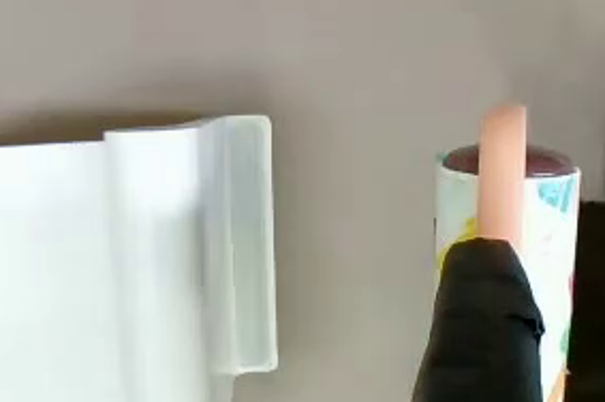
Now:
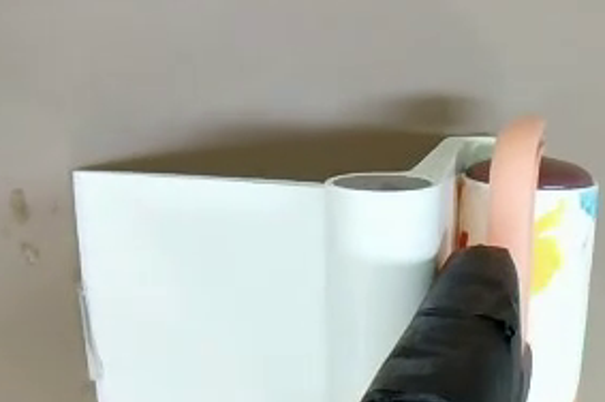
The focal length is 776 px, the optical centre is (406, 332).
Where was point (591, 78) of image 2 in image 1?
[335, 64]
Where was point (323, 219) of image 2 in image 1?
[104, 174]
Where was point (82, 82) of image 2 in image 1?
out of view
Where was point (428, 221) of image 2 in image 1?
[193, 158]
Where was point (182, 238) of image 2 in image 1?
out of view
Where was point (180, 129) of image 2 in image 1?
out of view
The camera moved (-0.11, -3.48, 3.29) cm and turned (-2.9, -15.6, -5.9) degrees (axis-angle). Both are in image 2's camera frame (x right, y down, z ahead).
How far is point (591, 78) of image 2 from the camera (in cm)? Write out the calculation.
In image 1: (335, 64)
Lens distortion: too large to triangulate
Depth ≈ 28.4 cm
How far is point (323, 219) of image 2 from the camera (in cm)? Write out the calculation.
In image 1: (104, 174)
Lens distortion: too large to triangulate
Depth ≈ 18.2 cm
